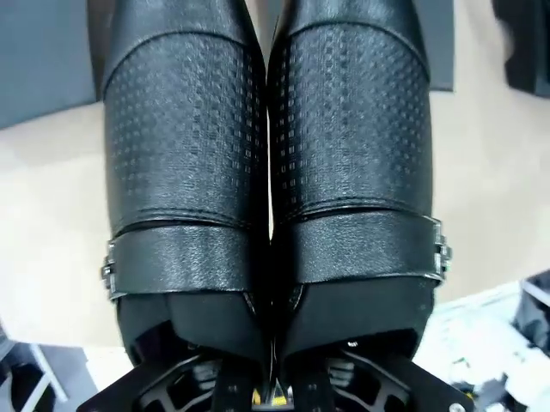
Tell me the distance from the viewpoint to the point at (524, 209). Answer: Its depth is about 423 mm.
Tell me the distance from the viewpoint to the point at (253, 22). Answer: Its depth is about 317 mm.
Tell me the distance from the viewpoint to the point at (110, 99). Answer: Its depth is about 103 mm.
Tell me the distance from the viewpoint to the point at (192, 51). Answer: Its depth is about 95 mm.
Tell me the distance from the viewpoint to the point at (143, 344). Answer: Its depth is about 94 mm.
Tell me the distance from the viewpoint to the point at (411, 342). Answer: Its depth is about 97 mm.
